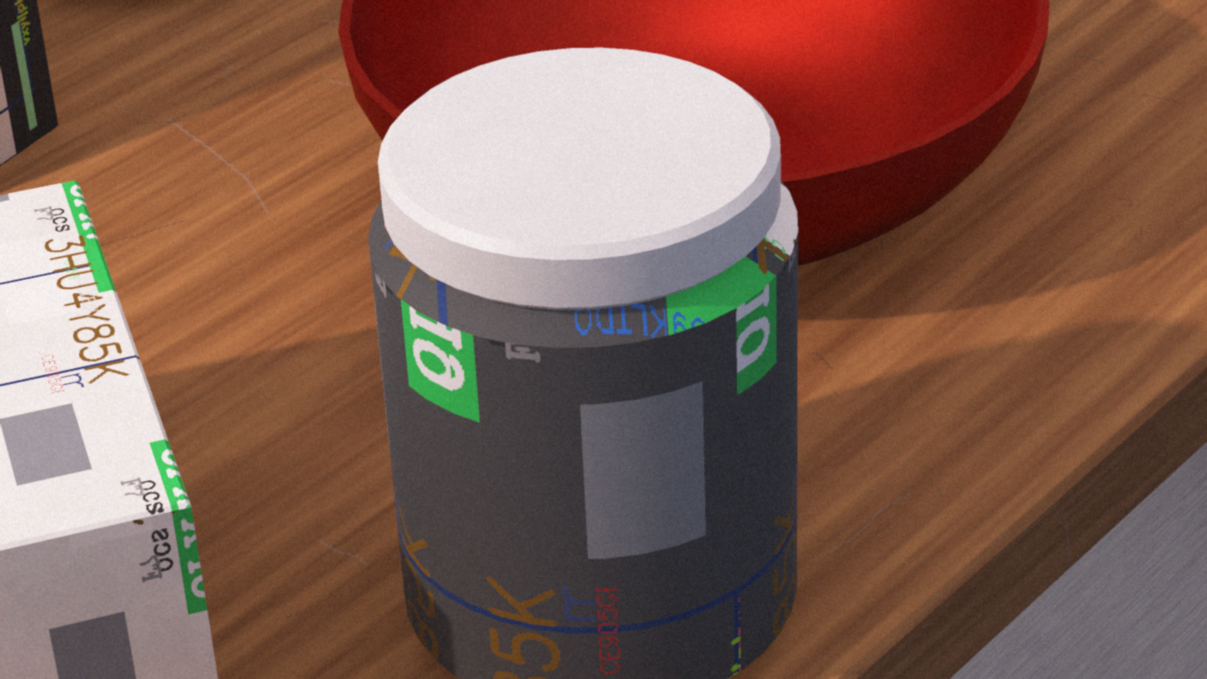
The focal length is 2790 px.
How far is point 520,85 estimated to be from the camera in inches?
22.93

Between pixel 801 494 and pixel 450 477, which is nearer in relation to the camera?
pixel 450 477

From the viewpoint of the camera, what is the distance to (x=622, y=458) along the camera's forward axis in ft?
1.819

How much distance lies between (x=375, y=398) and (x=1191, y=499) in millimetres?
1128

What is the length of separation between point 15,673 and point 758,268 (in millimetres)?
170

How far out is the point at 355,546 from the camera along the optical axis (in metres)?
0.651

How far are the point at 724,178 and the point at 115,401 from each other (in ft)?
0.449

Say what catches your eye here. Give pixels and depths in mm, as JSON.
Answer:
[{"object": "jar", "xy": [590, 368], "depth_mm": 541}]

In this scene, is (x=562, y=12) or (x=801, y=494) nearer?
(x=801, y=494)

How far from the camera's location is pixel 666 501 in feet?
1.848

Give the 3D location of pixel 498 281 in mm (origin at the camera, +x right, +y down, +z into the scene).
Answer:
(-20, -11, 537)

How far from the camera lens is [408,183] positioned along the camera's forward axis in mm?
552

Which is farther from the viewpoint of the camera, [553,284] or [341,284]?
[341,284]

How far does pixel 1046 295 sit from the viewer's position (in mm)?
726

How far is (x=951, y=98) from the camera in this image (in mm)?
773

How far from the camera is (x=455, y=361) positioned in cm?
55.0

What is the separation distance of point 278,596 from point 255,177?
0.186 meters

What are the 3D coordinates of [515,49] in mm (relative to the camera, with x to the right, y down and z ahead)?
(-25, -84, 808)
